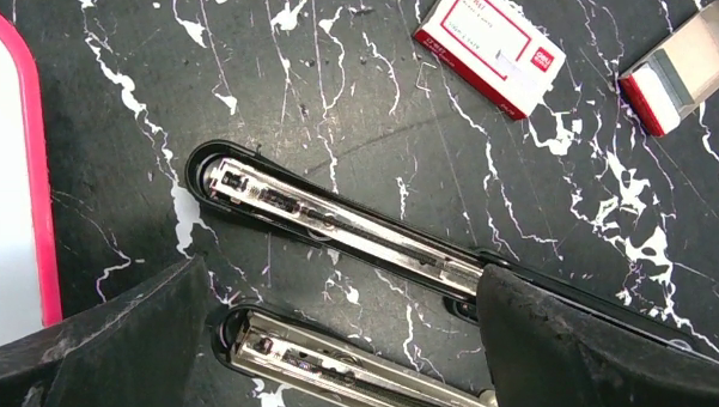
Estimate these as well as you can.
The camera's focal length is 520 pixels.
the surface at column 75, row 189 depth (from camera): 0.21 meters
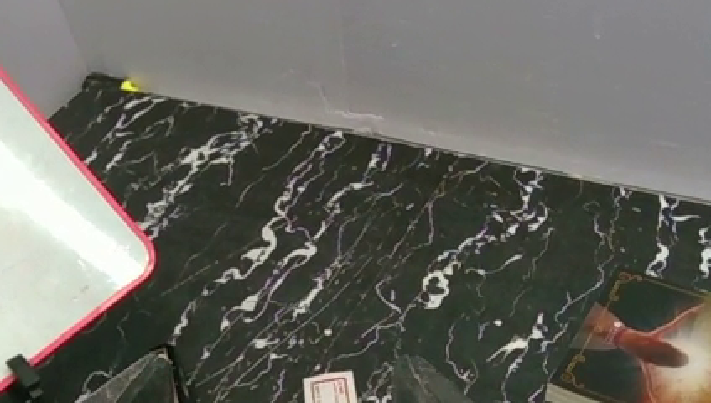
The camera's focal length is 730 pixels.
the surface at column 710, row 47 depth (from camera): 0.60 meters
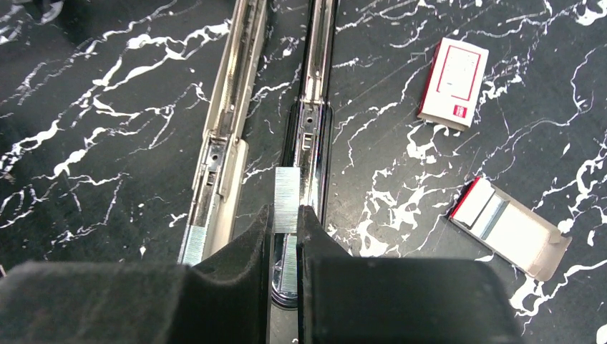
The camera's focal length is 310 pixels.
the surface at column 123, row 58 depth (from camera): 0.27 meters
